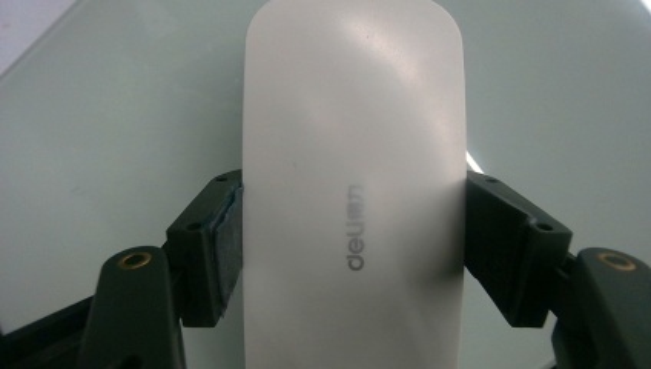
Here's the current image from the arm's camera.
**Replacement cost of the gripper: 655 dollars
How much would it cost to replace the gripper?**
655 dollars

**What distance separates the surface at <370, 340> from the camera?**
approximately 0.090 m

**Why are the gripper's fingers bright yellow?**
They aren't; they're dark, nearly black.

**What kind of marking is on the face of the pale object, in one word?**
Lettering

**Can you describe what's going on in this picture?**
A pale, smooth object with rounded corners sits between two dark gripper fingers, one on each side. It has small grey lettering on its face. The surface behind it is a plain, slightly shiny grey-green.

